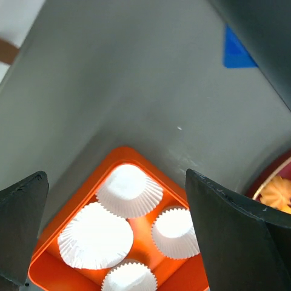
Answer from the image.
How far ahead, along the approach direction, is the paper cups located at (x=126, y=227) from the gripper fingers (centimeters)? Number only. 3.2
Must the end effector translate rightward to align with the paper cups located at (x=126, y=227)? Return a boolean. True
